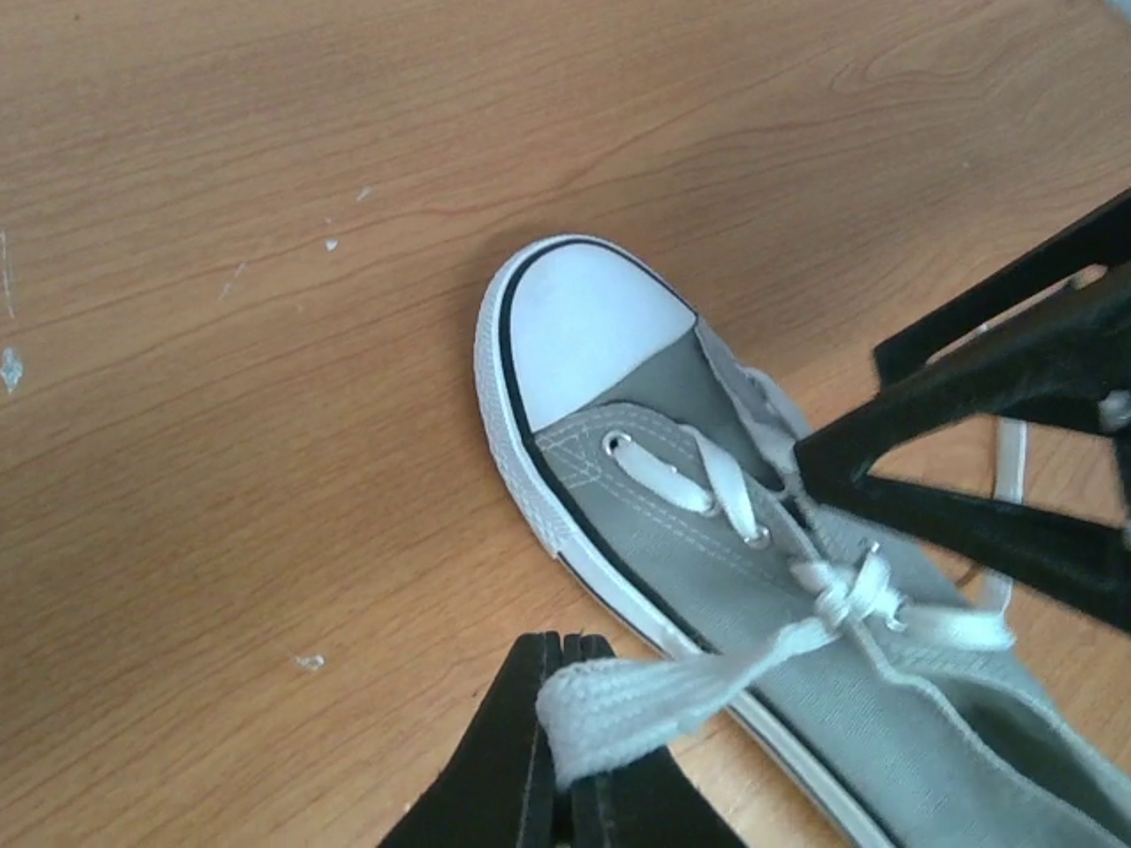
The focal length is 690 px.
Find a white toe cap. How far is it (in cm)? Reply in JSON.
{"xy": [591, 313], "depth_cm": 21.2}
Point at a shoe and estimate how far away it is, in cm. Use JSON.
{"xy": [642, 449], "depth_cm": 20.3}
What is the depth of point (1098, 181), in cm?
38.3
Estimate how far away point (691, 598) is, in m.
0.205
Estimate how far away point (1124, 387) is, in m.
0.109
